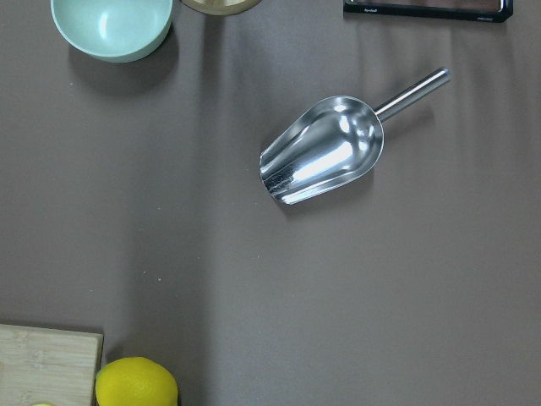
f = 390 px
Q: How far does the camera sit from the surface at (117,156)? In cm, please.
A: approximately 47.1 centimetres
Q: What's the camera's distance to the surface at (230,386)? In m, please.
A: approximately 0.446 metres
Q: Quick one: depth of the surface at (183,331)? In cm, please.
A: approximately 45.1 centimetres
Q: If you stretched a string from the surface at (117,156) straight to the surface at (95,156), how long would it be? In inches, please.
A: approximately 1.0 inches
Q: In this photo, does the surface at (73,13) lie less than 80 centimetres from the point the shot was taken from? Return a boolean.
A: true
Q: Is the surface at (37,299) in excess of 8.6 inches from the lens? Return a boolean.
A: true
